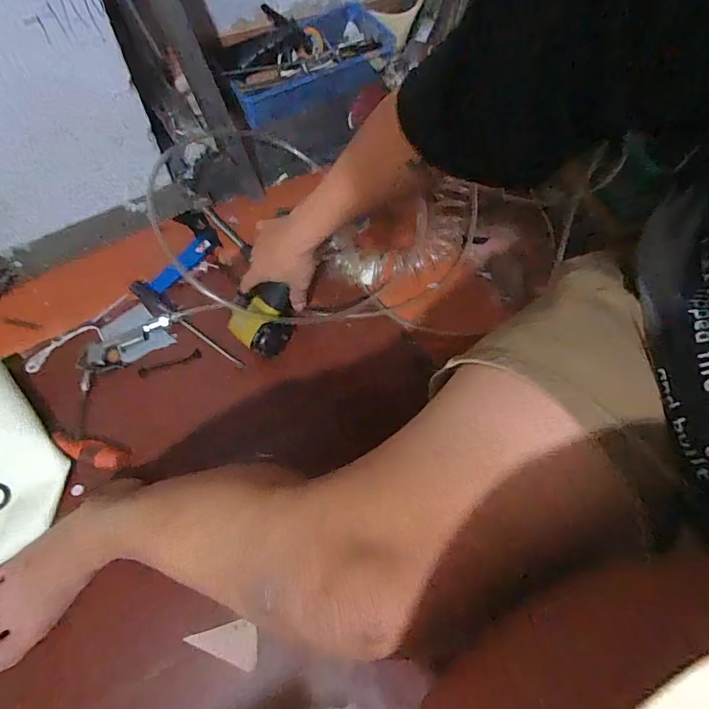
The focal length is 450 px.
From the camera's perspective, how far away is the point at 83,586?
0.506 meters

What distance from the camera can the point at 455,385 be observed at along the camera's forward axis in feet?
1.142

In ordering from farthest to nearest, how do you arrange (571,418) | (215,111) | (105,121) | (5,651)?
(215,111) → (105,121) → (5,651) → (571,418)

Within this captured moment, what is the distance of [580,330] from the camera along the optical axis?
328 mm

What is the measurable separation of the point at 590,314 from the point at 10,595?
670 mm

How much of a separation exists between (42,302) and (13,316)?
4.6cm

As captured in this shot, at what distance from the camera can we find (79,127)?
619 millimetres

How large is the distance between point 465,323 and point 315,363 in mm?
241

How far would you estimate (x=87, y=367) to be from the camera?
0.616m

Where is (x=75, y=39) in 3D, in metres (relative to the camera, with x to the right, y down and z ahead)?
(-0.353, -0.399, 0.526)

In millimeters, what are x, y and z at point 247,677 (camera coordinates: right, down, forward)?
(-125, 372, 514)

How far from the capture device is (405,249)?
711mm

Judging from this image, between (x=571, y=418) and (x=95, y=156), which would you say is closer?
(x=571, y=418)

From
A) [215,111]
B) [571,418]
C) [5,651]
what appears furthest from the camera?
[215,111]

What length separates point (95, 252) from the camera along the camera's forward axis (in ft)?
2.353

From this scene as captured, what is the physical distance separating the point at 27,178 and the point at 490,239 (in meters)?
0.735

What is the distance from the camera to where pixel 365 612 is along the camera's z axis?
24.0 cm

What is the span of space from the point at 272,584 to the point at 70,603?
0.392 m

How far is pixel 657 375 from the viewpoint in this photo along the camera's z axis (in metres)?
0.307

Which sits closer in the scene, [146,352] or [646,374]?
[646,374]

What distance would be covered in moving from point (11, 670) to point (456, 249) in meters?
0.801

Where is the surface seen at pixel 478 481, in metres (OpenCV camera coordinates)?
(0.071, 0.074, 0.273)

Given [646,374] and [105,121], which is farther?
[105,121]
